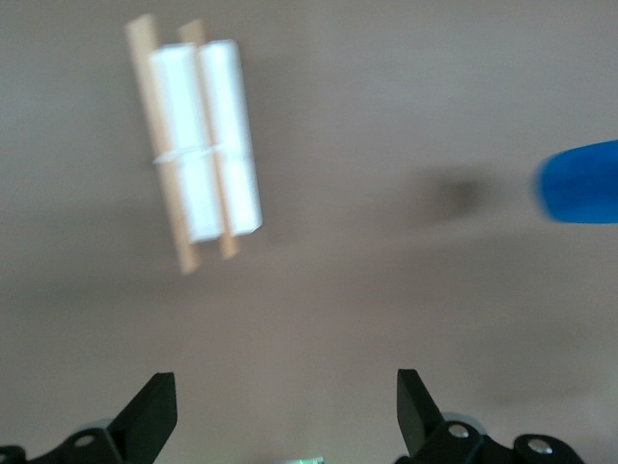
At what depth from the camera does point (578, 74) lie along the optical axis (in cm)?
52.9

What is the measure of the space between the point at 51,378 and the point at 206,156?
0.41 m

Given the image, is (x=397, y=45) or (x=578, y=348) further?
(x=578, y=348)

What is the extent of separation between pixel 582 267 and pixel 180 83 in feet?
2.20

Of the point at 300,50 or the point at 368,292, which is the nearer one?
the point at 300,50

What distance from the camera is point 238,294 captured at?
54.2 cm

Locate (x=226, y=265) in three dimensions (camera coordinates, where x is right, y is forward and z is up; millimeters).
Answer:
(-121, 529, -41)

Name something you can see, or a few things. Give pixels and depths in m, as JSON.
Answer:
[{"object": "rack", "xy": [198, 179], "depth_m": 0.434}, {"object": "blue towel", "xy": [579, 184], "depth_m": 0.380}]

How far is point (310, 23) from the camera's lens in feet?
1.53

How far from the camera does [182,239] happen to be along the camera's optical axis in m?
0.38

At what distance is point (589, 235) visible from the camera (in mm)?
598

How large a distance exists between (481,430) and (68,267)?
0.73 meters

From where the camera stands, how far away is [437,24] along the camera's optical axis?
487mm

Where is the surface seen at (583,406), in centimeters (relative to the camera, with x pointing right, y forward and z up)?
(50.4, 68.9, -31.6)

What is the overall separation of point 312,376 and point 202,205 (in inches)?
12.82

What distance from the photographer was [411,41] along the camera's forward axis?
19.20 inches

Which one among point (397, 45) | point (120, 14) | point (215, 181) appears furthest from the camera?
point (397, 45)

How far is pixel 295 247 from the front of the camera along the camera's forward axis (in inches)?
21.13
